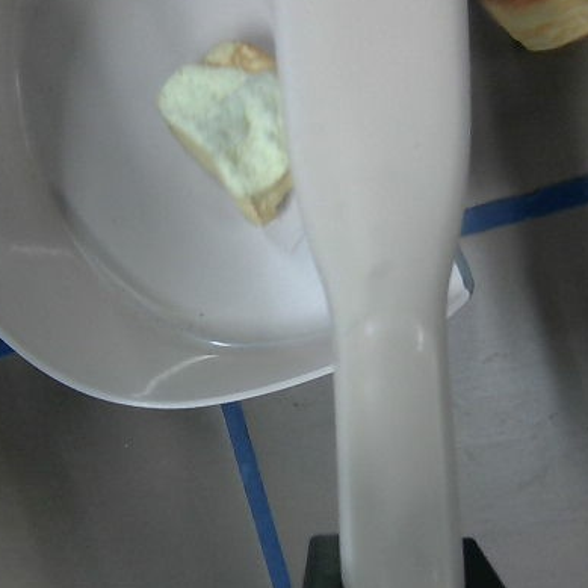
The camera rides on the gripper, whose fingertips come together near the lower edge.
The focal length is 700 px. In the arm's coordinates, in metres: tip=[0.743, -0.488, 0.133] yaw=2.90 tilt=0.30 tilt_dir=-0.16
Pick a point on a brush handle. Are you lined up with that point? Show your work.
Brush handle: at (386, 269)
Going straight down, the gripper lands at: (394, 581)
Gap right in the picture ≈ 0.004 m
Gap up in the picture ≈ 0.071 m
Picture right, in the arm's axes = (cos(yaw), sin(yaw)) = (cos(2.90), sin(2.90)) = (-0.971, 0.239)
Picture up, in the arm's axes = (-sin(yaw), cos(yaw)) = (-0.239, -0.971)
Move = gap right × picture right + gap up × picture up = 0.004 × (-0.971, 0.239) + 0.071 × (-0.239, -0.971) = (-0.021, -0.068) m
Target = tip + move = (0.743, -0.488) + (-0.021, -0.068) = (0.722, -0.556) m
Length of the move = √((-0.021)² + (-0.068)²) = 0.071 m
Lined up (within 0.02 m)? 0.071 ≥ 0.02, so no
